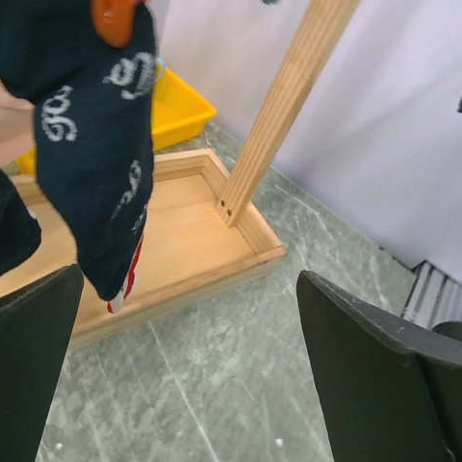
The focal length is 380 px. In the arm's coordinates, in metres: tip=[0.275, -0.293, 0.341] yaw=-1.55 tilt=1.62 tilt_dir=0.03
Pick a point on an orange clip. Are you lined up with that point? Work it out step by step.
Orange clip: at (113, 14)
Spot straight below the gripper: (106, 454)
Gap right in the picture ~ -0.047 m
Gap up in the picture ~ 0.057 m
Picture right, in the arm's axes = (cos(yaw), sin(yaw)) = (cos(-1.55), sin(-1.55)) = (0.021, -1.000)
Picture up, in the arm's axes = (-sin(yaw), cos(yaw)) = (1.000, 0.021)
Move = gap right * picture right + gap up * picture up = -0.047 * (0.021, -1.000) + 0.057 * (1.000, 0.021) = (0.056, 0.048) m
New position = tip + move = (0.275, -0.293) + (0.056, 0.048) = (0.331, -0.245) m
Length of the move = sqrt(0.056**2 + 0.048**2) = 0.074 m
Lined up (within 0.02 m)? 0.074 >= 0.02, so no
